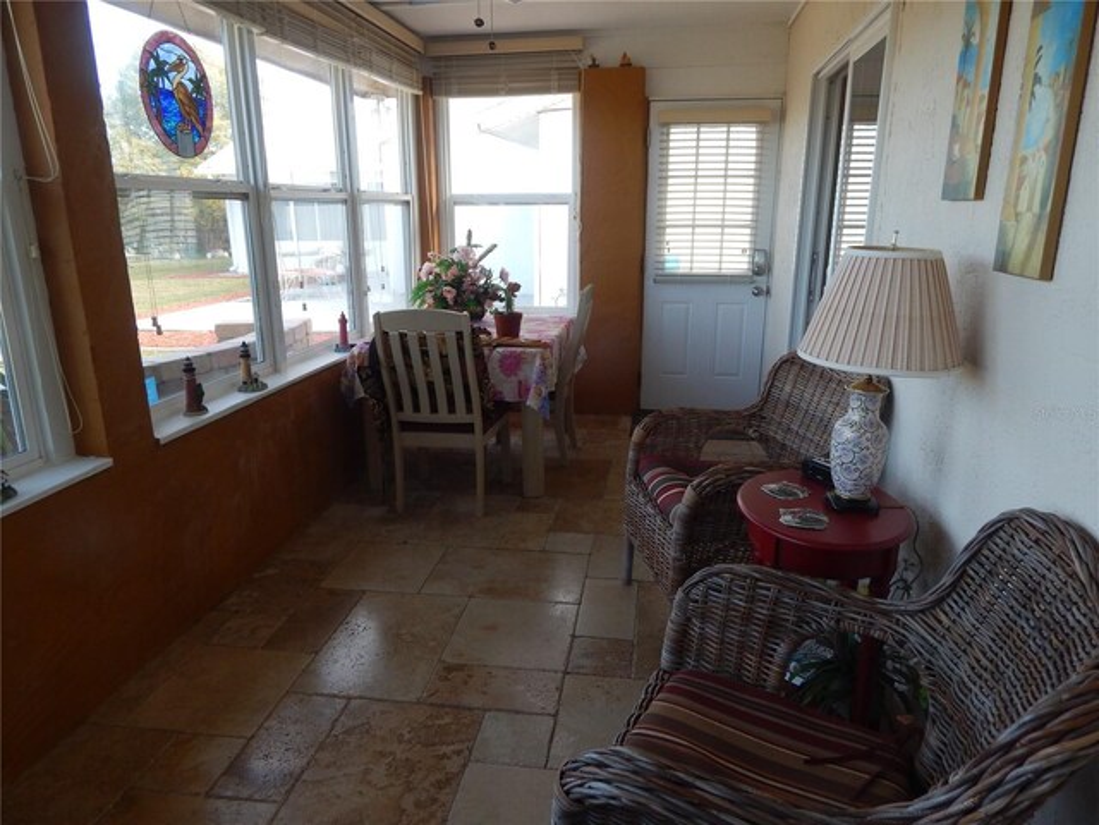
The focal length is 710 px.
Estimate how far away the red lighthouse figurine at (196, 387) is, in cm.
238.1
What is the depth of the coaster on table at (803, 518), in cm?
162.9
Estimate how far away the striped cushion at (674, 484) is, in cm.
235.9
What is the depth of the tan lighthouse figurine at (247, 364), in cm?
272.9
